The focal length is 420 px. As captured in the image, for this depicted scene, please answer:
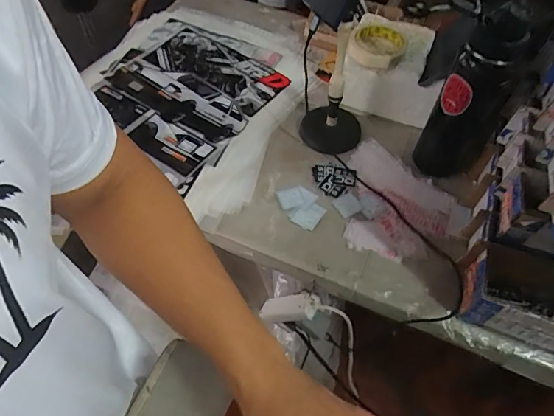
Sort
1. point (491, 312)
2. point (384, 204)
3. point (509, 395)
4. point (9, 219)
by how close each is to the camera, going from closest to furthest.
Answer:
point (9, 219)
point (491, 312)
point (384, 204)
point (509, 395)

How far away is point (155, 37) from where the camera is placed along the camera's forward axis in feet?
2.98

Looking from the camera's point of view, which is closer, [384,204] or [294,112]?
[384,204]

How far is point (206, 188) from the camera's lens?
0.68 metres

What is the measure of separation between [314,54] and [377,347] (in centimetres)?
86.4

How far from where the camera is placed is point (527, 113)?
1.917 ft

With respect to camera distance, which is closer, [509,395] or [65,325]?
[65,325]

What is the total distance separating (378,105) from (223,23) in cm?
44.1

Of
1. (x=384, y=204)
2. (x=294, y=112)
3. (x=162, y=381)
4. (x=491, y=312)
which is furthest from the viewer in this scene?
(x=294, y=112)

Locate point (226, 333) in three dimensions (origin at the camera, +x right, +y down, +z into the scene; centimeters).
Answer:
(-4.0, 10.0, 33.6)

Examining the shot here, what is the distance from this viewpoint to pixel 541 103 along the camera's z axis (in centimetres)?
57.7

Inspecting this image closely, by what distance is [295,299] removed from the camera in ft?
2.23

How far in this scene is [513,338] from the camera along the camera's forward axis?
0.55 m

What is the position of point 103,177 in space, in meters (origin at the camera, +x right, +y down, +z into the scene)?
(-0.133, -0.024, 0.324)

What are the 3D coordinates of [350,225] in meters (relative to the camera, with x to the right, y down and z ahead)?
(0.112, 0.027, 0.645)

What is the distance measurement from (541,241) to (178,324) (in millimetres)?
448

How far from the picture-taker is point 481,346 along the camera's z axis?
558 millimetres

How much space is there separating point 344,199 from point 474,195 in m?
0.20

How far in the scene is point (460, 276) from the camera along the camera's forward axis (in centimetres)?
61.3

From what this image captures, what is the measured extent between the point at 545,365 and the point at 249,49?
0.75m

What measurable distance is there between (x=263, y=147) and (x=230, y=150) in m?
0.06

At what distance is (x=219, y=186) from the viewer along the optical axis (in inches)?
26.84

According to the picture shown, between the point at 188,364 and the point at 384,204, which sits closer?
the point at 188,364
